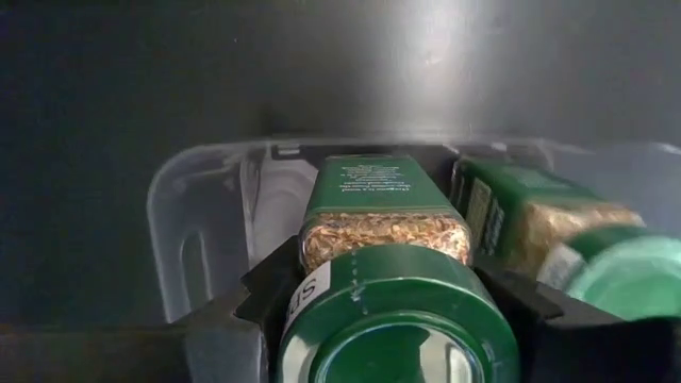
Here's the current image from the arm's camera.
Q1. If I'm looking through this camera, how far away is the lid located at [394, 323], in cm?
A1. 6.2

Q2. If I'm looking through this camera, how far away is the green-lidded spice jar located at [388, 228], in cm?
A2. 8.3

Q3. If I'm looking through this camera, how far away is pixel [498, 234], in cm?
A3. 13.7

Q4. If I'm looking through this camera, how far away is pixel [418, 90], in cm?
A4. 18.7

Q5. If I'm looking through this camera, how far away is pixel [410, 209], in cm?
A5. 8.8

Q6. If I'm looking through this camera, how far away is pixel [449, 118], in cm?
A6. 19.1

